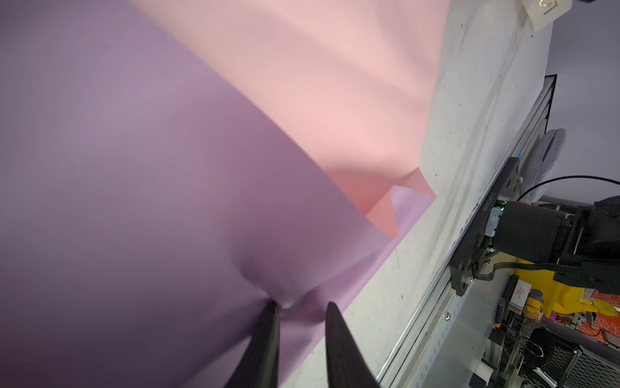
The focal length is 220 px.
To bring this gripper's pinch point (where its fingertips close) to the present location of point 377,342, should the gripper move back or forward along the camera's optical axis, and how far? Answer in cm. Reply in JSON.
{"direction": "forward", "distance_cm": 7.5}

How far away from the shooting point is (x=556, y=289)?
499 millimetres

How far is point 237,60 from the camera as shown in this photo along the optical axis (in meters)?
0.062

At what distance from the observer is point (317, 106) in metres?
0.080

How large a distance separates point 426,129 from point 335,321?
0.408 ft

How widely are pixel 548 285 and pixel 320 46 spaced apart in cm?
74.8

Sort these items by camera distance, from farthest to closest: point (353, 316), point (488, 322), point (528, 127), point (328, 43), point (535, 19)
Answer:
1. point (488, 322)
2. point (528, 127)
3. point (535, 19)
4. point (353, 316)
5. point (328, 43)

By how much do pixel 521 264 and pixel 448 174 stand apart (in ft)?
0.547

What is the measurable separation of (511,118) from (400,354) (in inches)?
11.50

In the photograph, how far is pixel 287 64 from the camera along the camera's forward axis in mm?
71

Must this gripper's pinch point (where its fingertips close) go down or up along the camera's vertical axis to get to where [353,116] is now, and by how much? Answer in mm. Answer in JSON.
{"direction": "up", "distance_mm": 80}

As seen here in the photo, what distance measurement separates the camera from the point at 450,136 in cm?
16.9

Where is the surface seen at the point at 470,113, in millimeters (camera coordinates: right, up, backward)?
(141, 61, -186)

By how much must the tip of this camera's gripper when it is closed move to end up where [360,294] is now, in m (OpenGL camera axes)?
(0.036, -0.010, -0.045)

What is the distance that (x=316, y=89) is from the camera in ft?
0.258

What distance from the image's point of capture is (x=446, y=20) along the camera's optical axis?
12.9cm

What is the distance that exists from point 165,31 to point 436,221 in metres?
0.212

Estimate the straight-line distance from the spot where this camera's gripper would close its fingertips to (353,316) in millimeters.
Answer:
60

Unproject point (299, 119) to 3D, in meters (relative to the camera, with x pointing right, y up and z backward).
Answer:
(-0.002, 0.024, -0.077)

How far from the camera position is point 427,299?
22.3 cm

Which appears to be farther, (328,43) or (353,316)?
(353,316)

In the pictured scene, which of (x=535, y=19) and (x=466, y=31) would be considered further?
(x=535, y=19)

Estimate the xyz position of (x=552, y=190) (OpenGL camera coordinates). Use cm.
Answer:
(51.9, 0.1, -45.7)

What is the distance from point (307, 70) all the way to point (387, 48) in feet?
0.151

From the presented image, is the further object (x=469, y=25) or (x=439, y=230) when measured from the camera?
(x=439, y=230)

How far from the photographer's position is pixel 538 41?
10.58 inches

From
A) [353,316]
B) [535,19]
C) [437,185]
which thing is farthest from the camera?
[535,19]
